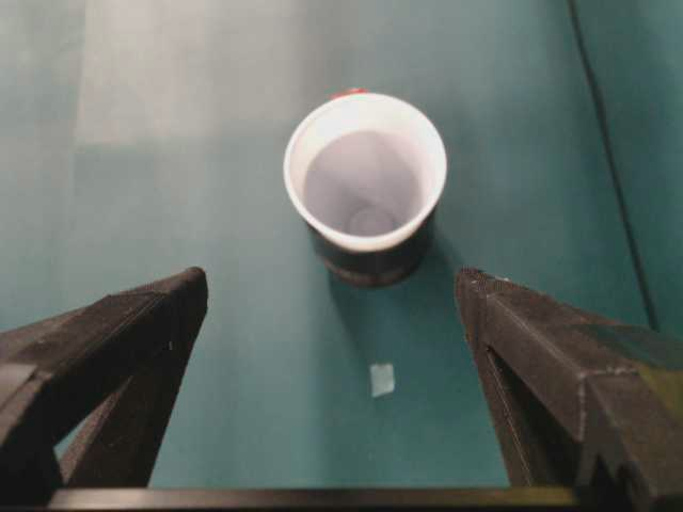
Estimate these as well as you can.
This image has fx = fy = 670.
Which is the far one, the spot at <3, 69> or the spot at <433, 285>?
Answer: the spot at <3, 69>
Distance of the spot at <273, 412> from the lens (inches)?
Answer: 14.4 inches
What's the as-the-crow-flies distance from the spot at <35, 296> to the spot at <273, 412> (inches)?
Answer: 6.5 inches
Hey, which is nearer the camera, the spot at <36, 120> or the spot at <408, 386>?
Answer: the spot at <408, 386>
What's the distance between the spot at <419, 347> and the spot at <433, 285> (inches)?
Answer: 1.5 inches
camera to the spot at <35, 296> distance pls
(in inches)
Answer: 15.8 inches
